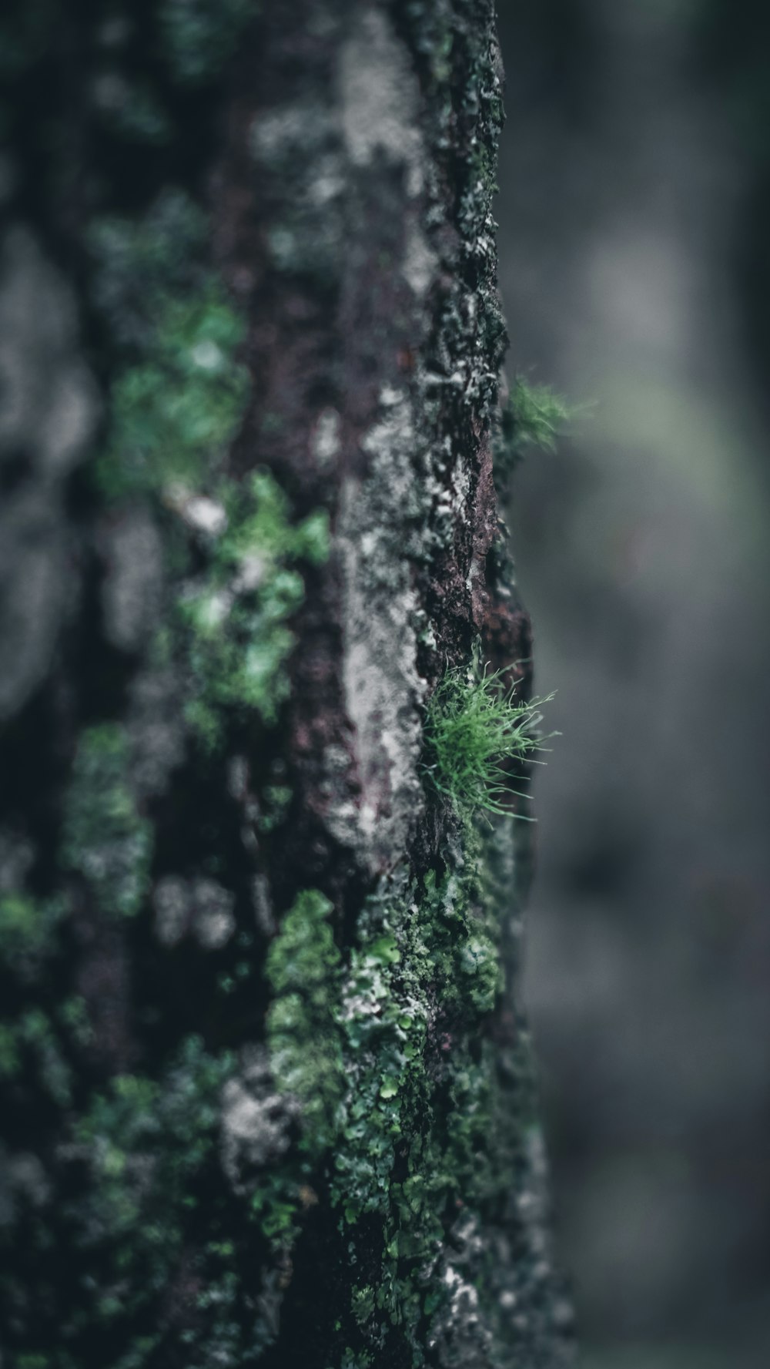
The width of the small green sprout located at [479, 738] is 28 mm.
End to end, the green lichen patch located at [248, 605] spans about 47 mm.
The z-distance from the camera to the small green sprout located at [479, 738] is 185 mm.
